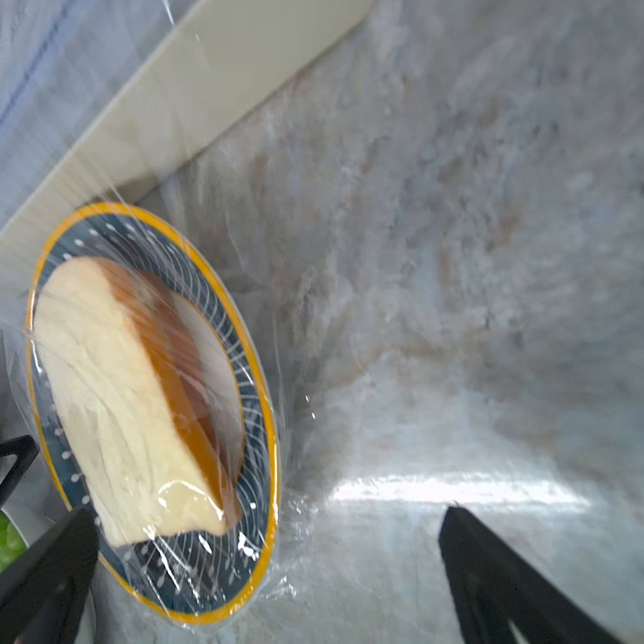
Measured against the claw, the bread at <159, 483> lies left.
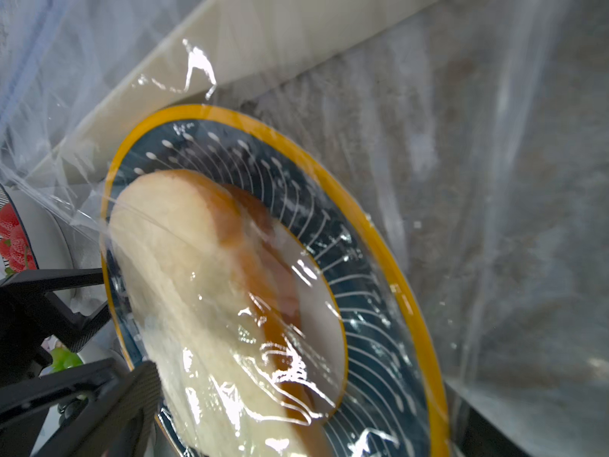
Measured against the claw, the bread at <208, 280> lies left.
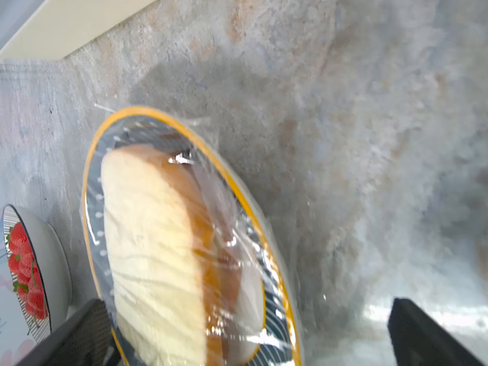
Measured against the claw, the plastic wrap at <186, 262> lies left.
